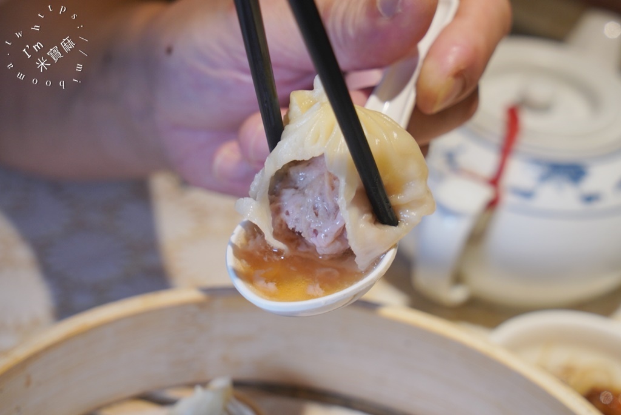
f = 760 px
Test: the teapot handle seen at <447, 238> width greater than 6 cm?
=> no
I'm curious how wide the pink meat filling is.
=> 2.3 cm
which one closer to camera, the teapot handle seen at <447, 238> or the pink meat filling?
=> the pink meat filling
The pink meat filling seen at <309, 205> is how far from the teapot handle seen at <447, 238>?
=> 12.5 cm
